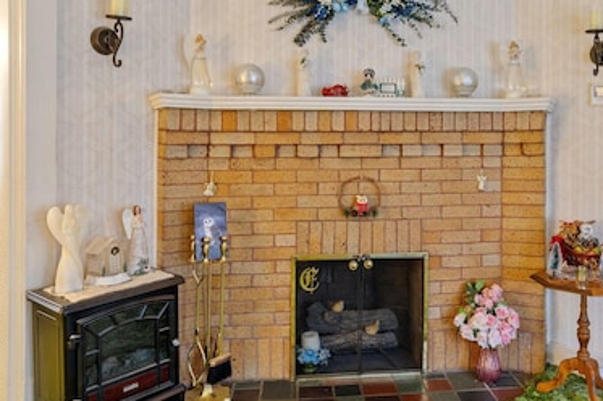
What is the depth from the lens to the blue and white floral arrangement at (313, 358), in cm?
302.7
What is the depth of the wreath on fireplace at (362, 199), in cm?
302.5
